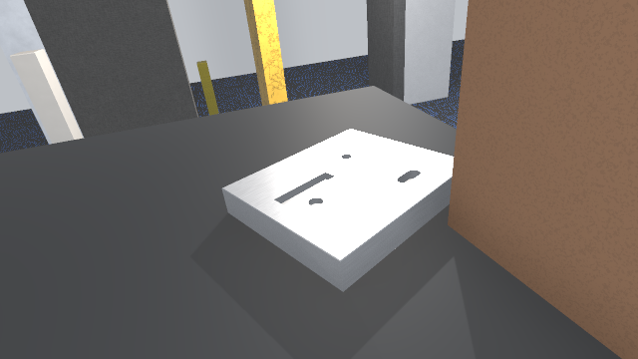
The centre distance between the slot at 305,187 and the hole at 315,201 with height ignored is 2 cm.
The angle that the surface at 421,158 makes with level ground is 0°.
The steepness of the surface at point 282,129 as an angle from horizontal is 0°.
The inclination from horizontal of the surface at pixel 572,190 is 90°.
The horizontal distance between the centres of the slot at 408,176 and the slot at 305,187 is 8 cm.
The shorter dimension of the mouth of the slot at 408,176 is 1 cm.
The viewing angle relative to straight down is 61°.
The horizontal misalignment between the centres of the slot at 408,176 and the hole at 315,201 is 7 cm.
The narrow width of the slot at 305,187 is 1 cm.
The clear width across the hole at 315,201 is 1 cm.
